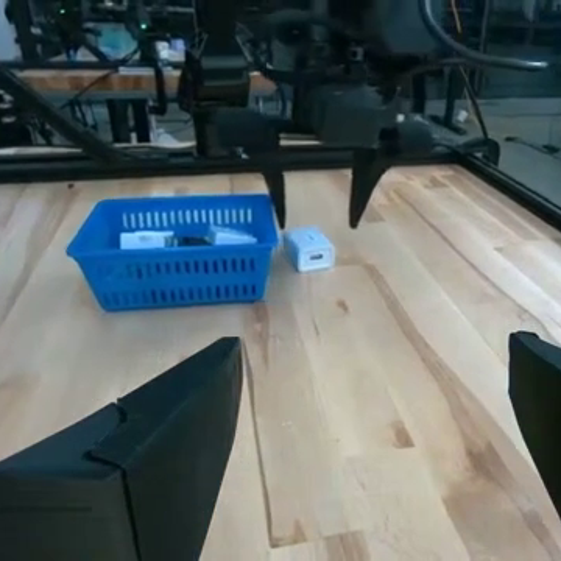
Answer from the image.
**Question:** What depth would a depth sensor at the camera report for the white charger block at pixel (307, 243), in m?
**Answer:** 0.465

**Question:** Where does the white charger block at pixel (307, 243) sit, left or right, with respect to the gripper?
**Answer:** left

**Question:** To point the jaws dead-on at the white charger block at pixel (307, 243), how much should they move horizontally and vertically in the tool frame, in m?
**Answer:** left: 0.040, down: 0.080

